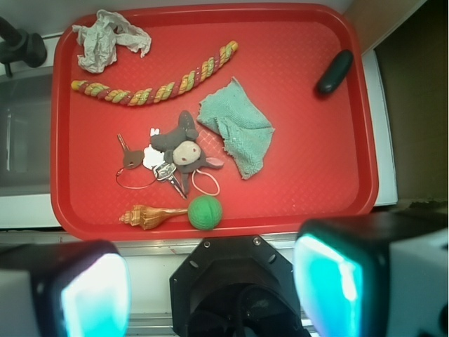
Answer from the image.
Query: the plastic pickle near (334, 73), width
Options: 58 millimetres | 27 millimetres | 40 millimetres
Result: 27 millimetres
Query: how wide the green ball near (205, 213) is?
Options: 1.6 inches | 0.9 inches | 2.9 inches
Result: 1.6 inches
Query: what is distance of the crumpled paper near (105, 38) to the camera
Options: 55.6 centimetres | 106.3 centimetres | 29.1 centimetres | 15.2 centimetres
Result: 29.1 centimetres
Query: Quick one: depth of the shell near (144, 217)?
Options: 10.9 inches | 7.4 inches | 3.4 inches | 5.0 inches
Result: 10.9 inches
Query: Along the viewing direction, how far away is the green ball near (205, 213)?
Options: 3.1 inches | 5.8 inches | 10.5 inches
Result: 10.5 inches
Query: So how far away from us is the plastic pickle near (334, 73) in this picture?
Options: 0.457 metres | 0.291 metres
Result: 0.291 metres
